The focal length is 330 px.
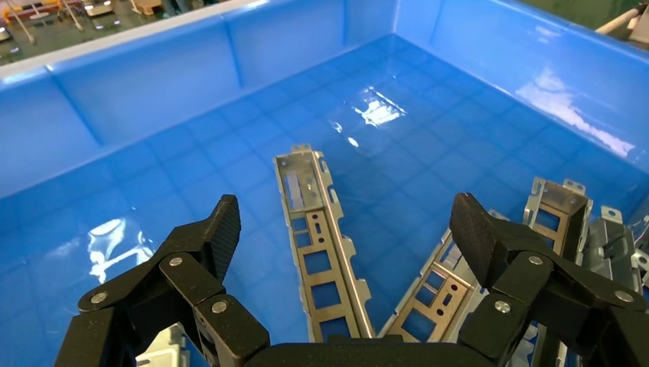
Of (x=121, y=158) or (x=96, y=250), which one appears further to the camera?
(x=121, y=158)

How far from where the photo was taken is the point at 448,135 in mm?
277

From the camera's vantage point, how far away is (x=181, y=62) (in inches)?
10.02

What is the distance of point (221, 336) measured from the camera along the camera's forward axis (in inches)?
2.98

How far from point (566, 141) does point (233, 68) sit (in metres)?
0.286

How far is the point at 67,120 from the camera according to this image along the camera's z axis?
22.8 cm

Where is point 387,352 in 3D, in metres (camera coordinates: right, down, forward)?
(0.013, 0.034, 0.069)

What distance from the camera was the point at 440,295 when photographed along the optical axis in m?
0.185

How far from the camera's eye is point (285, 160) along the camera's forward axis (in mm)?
231

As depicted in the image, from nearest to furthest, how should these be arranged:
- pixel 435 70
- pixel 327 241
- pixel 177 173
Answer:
pixel 327 241, pixel 177 173, pixel 435 70

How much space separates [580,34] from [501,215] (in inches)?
6.03

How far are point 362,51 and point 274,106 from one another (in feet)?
0.416

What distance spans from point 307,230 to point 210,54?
0.164 meters

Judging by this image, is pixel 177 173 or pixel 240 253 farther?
pixel 177 173

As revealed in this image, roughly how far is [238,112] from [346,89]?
10.2cm

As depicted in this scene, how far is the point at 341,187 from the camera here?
0.242 meters

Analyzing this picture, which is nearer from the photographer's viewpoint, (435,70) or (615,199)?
(615,199)

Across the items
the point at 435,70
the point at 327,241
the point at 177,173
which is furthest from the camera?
the point at 435,70

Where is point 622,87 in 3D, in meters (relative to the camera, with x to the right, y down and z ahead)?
(0.217, -0.073, 0.241)

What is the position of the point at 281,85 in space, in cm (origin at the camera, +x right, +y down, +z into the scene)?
(-4.2, -9.8, 31.8)

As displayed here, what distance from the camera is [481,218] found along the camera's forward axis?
0.133m

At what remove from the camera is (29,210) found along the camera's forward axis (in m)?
0.228
